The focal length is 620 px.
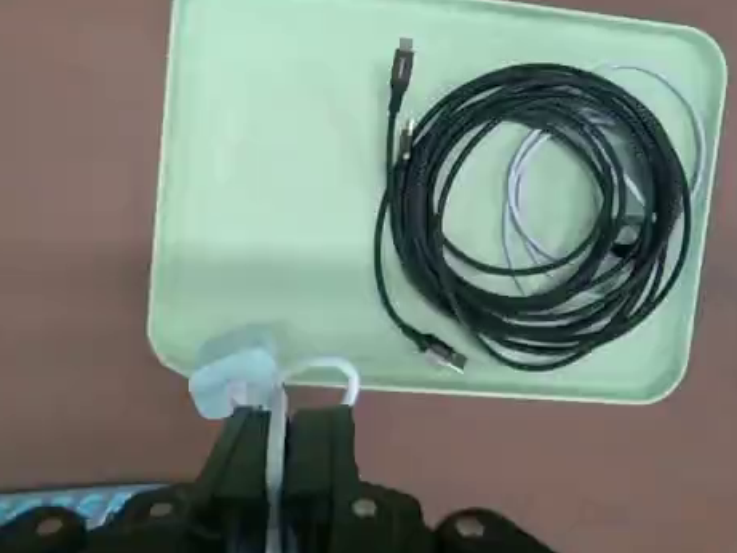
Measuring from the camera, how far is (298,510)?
0.111m

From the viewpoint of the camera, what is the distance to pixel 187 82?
38.5cm

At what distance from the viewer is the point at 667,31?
1.410ft

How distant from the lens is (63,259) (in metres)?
0.388

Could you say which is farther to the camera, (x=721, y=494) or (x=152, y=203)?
(x=721, y=494)

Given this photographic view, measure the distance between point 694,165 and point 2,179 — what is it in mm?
469

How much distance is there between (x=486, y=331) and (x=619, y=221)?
0.116 m

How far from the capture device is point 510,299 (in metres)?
0.428

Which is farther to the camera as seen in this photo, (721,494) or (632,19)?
(721,494)

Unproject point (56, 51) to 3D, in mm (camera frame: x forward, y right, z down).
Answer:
(370, -197, -142)

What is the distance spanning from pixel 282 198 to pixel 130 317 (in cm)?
12.7

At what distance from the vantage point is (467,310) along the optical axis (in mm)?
423

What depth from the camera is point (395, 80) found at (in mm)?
370

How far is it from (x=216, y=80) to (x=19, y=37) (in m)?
0.125

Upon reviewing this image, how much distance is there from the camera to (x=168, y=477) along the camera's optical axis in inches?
16.42

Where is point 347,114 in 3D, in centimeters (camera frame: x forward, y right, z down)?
(40.5, -1.4, -10.8)

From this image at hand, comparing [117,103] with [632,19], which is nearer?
[117,103]

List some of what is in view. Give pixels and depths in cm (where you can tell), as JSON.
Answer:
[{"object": "charger", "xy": [235, 373]}, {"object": "green tray", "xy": [267, 175], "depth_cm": 40.1}, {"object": "black cable", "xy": [539, 240]}]
